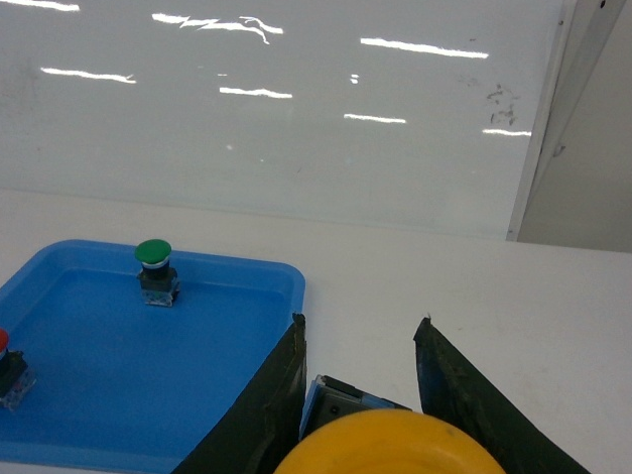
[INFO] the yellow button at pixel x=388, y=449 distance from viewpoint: 6cm
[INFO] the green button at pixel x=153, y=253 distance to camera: 44cm
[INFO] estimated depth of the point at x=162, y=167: 65cm
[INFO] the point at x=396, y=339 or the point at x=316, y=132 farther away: the point at x=316, y=132
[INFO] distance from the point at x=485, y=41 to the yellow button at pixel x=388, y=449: 66cm
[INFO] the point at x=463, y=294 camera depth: 55cm
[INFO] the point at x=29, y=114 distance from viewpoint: 63cm
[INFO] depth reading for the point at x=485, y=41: 59cm
